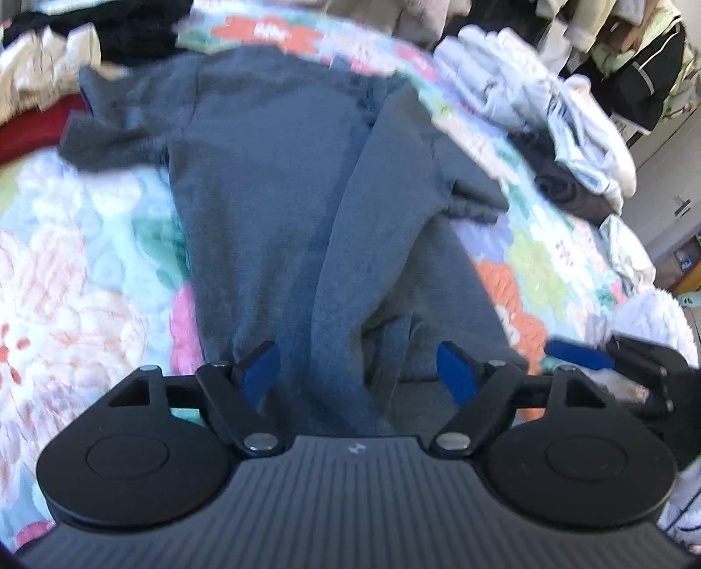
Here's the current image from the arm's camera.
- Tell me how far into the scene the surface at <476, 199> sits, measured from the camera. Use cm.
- roughly 32.3 cm
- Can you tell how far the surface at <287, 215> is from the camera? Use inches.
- roughly 8.6 in
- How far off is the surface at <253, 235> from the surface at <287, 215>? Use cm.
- roughly 3.1 cm
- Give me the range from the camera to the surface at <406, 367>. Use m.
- roughly 0.182 m
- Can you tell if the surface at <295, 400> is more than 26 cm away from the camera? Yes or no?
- no
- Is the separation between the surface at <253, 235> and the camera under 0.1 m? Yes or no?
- no
